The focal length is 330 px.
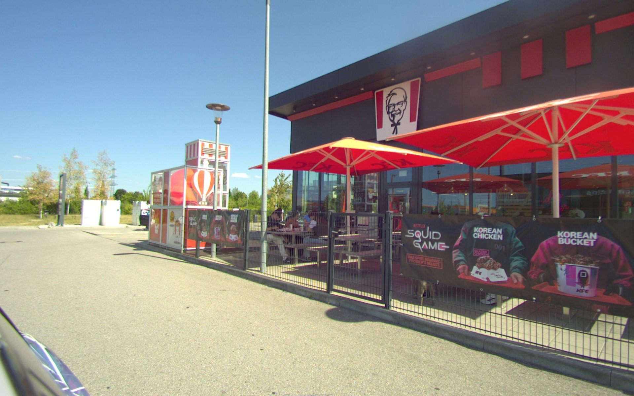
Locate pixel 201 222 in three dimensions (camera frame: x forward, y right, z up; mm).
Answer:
(8539, -2852, -650)

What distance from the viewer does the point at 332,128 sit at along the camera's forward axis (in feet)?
47.8

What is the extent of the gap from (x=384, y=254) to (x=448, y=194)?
7.96 metres

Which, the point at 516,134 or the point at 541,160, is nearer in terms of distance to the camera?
the point at 516,134

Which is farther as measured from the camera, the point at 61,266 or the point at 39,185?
the point at 39,185

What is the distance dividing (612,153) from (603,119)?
1.37 meters

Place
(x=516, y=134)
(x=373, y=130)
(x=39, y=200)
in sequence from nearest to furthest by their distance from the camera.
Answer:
1. (x=516, y=134)
2. (x=373, y=130)
3. (x=39, y=200)

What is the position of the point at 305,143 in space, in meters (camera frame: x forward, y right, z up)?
(15.83, -0.32, 2.50)

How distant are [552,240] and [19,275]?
9558 mm

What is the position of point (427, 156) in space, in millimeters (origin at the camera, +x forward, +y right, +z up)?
(8376, 2921, 1002)

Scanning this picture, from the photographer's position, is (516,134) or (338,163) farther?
(338,163)

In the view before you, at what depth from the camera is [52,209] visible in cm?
4685

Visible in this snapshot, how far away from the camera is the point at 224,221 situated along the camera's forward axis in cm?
759

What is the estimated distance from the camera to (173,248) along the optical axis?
10.0 m

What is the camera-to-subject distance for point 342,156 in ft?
31.5

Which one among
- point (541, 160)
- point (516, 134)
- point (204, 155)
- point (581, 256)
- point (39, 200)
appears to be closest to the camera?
point (581, 256)

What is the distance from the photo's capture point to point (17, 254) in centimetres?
1043

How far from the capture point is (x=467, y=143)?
654 centimetres

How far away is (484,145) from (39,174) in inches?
1964

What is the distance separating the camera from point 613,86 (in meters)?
4.03

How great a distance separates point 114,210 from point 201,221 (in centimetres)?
2546

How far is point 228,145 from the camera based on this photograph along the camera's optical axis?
12588mm

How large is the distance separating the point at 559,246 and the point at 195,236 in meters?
7.59
